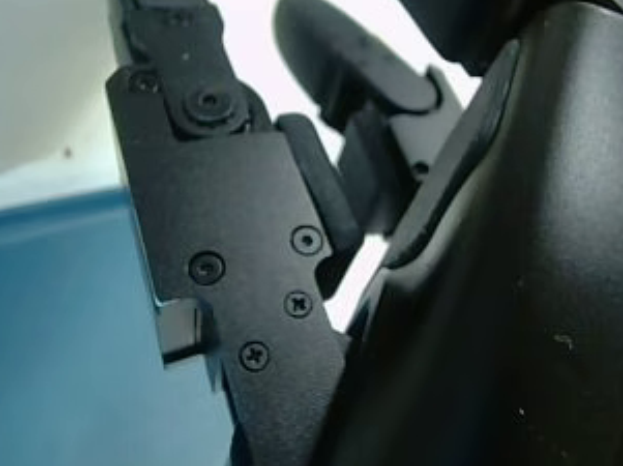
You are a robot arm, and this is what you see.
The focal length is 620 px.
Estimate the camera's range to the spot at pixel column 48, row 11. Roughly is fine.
17 centimetres
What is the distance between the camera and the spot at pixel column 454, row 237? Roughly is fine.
6 centimetres
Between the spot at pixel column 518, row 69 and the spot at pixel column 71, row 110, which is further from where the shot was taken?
the spot at pixel column 71, row 110
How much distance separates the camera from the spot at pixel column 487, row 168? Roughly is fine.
7 centimetres
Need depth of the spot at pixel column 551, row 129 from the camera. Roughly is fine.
6 centimetres
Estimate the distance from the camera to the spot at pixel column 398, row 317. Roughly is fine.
7 centimetres
